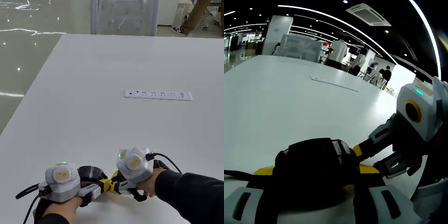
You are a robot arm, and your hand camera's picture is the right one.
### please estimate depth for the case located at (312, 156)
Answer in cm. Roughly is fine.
7 centimeters.

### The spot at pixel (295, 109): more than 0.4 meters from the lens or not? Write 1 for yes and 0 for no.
0

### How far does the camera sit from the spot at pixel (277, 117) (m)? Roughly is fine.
0.17 meters.

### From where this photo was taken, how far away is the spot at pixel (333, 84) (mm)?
455 millimeters.

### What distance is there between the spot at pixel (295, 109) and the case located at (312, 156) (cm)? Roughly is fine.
17 centimeters.

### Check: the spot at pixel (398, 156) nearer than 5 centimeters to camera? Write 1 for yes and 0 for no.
0

